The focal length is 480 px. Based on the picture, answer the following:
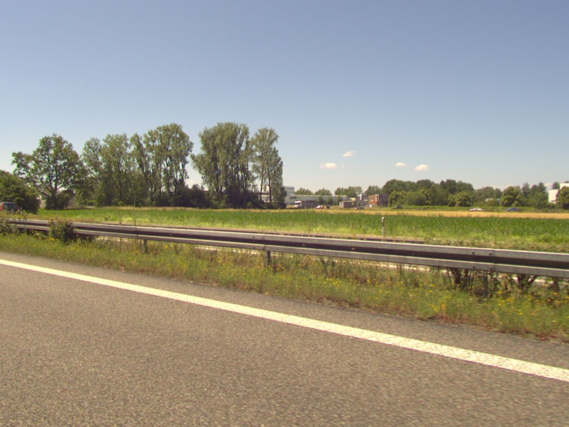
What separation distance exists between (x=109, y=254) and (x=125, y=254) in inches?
53.6

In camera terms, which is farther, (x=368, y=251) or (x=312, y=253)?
(x=312, y=253)

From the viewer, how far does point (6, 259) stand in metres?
11.0

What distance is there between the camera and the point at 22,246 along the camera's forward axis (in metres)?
13.7

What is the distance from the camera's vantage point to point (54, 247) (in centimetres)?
1301

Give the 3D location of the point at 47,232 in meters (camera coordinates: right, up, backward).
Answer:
(-7.64, -0.61, -14.84)

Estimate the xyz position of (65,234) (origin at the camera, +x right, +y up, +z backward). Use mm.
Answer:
(-6362, -582, -13380)

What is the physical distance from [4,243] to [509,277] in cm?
1337

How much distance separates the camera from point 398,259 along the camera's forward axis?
7606 millimetres

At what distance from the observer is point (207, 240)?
32.9 ft

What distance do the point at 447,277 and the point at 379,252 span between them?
104cm

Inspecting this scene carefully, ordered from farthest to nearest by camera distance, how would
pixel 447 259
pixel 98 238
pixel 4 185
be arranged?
1. pixel 4 185
2. pixel 98 238
3. pixel 447 259

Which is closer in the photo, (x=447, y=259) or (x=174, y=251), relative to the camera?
(x=447, y=259)

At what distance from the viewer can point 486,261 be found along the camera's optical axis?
6886 millimetres

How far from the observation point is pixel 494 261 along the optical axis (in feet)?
22.5

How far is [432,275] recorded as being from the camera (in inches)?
295

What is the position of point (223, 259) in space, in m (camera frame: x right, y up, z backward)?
(-1.29, -0.93, -10.06)

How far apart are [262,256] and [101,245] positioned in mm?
5214

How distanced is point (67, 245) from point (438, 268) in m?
10.3

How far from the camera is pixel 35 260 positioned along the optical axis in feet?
35.7

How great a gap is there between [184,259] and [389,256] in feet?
17.0

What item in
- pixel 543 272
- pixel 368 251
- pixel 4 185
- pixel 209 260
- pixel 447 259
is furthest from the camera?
pixel 4 185

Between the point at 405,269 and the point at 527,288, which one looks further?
the point at 405,269
